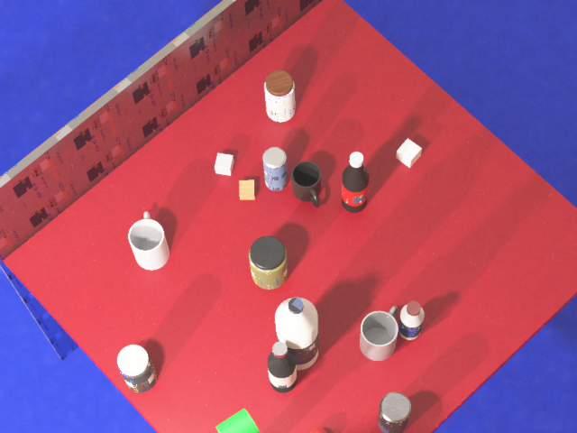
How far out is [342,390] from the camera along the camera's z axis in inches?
110.56

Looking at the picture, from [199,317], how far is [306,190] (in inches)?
14.81

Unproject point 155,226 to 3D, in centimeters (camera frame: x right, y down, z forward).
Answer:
(-30.0, 2.3, 288.3)

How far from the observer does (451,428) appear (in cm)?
355.9

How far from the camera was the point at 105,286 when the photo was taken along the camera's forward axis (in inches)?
114.90

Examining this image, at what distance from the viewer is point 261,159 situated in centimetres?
303.5

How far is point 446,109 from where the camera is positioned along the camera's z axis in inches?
121.02

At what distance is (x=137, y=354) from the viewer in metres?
2.71

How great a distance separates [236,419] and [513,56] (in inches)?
85.26

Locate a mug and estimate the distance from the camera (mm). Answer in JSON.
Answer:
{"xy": [306, 182], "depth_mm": 3003}

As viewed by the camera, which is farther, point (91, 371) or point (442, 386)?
point (91, 371)

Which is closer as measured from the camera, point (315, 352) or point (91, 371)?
point (315, 352)

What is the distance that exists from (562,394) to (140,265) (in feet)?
4.41

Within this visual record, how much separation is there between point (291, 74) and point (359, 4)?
1.06 meters

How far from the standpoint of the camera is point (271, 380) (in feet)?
9.03

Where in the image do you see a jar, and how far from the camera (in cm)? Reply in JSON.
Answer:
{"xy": [136, 368], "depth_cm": 269.3}

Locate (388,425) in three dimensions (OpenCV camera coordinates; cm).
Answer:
(21.0, 43.9, 269.1)

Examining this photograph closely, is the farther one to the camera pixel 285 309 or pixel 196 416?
pixel 196 416

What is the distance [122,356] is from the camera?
2.70 m
